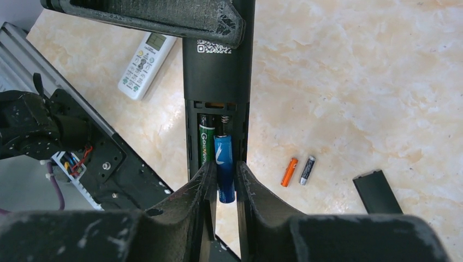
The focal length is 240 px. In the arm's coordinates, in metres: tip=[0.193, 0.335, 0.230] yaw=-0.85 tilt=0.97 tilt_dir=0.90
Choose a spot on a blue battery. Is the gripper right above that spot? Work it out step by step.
Blue battery: pixel (223, 164)
Spot straight below the gripper: (225, 165)
Offset right in the picture ≈ 0.001 m
Offset up in the picture ≈ 0.002 m
Picture right, in the arm's axes = (cos(yaw), sin(yaw)) = (cos(-0.85), sin(-0.85)) = (0.660, -0.751)
Picture up, in the arm's axes = (-sin(yaw), cos(yaw)) = (0.751, 0.660)
Move = offset right × picture right + offset up × picture up = 0.001 × (0.660, -0.751) + 0.002 × (0.751, 0.660) = (0.002, 0.001) m
Goal = tip + move = (0.193, 0.335) + (0.002, 0.001) = (0.195, 0.336) m
Distance to move = √(0.002² + 0.001²) = 0.002 m
Lined up (within 0.02 m)? 0.002 < 0.02, so yes
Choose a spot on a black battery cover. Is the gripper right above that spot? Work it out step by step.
Black battery cover: pixel (377, 191)
Spot straight below the gripper: (225, 165)
Offset right in the picture ≈ 0.154 m
Offset up in the picture ≈ -0.043 m
Picture right, in the arm's axes = (cos(yaw), sin(yaw)) = (cos(-0.85), sin(-0.85)) = (0.660, -0.751)
Picture up, in the arm's axes = (-sin(yaw), cos(yaw)) = (0.751, 0.660)
Move = offset right × picture right + offset up × picture up = 0.154 × (0.660, -0.751) + (-0.043) × (0.751, 0.660) = (0.069, -0.144) m
Goal = tip + move = (0.193, 0.335) + (0.069, -0.144) = (0.262, 0.191) m
Distance to move = √(0.069² + (-0.144)²) = 0.160 m
Lined up (within 0.02 m)? 0.160 ≥ 0.02, so no
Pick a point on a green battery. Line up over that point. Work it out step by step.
Green battery: pixel (205, 143)
Spot straight below the gripper: (225, 165)
Offset right in the picture ≈ -0.010 m
Offset up in the picture ≈ 0.014 m
Picture right, in the arm's axes = (cos(yaw), sin(yaw)) = (cos(-0.85), sin(-0.85)) = (0.660, -0.751)
Picture up, in the arm's axes = (-sin(yaw), cos(yaw)) = (0.751, 0.660)
Move = offset right × picture right + offset up × picture up = -0.010 × (0.660, -0.751) + 0.014 × (0.751, 0.660) = (0.004, 0.017) m
Goal = tip + move = (0.193, 0.335) + (0.004, 0.017) = (0.197, 0.352) m
Distance to move = √(0.004² + 0.017²) = 0.017 m
Lined up to begin with (within 0.02 m)? 0.017 < 0.02, so yes
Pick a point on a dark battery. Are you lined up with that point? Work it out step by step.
Dark battery: pixel (307, 170)
Spot straight below the gripper: (225, 165)
Offset right in the picture ≈ 0.064 m
Offset up in the picture ≈ -0.016 m
Picture right, in the arm's axes = (cos(yaw), sin(yaw)) = (cos(-0.85), sin(-0.85)) = (0.660, -0.751)
Picture up, in the arm's axes = (-sin(yaw), cos(yaw)) = (0.751, 0.660)
Move = offset right × picture right + offset up × picture up = 0.064 × (0.660, -0.751) + (-0.016) × (0.751, 0.660) = (0.030, -0.059) m
Goal = tip + move = (0.193, 0.335) + (0.030, -0.059) = (0.223, 0.276) m
Distance to move = √(0.030² + (-0.059)²) = 0.066 m
Lined up (within 0.02 m)? 0.066 ≥ 0.02, so no
